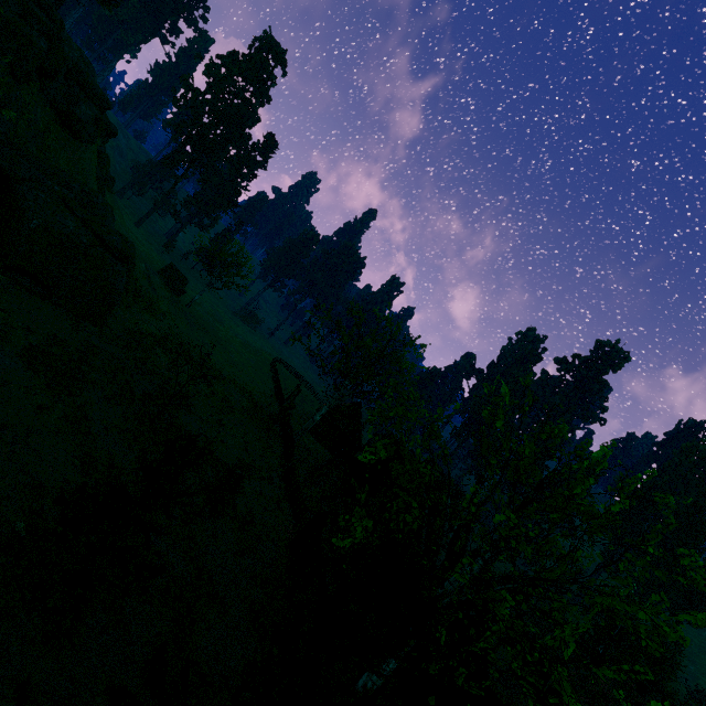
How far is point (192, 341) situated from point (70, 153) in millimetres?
18124

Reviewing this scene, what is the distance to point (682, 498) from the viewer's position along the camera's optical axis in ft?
220

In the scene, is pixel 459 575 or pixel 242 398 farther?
pixel 242 398

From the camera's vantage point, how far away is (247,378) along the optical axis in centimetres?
4244

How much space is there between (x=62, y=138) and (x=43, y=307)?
18.1 metres

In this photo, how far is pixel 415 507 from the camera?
8.84 metres

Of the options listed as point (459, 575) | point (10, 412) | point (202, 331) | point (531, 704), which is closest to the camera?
point (459, 575)

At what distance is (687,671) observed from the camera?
66.7 m

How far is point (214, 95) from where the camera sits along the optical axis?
206ft

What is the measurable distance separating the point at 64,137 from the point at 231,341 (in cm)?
3189

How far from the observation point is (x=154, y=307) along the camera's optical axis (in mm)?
33969

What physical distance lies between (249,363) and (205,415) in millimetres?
23570

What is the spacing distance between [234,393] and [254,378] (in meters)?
10.8

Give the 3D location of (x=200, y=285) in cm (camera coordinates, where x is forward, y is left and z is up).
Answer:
(7938, 3435, 1525)

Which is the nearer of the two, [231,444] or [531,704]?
[531,704]

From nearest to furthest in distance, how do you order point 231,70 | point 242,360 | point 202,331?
point 202,331 < point 242,360 < point 231,70

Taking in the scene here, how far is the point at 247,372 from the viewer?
4503cm

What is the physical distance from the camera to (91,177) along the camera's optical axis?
32375 millimetres

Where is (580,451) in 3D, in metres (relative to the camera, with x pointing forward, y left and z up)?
(11.74, -7.58, -3.28)

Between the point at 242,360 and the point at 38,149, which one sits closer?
the point at 38,149

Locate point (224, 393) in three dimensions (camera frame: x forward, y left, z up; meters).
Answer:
(32.59, 11.87, -3.72)

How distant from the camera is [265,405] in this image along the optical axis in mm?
39000

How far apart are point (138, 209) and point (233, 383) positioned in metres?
64.9
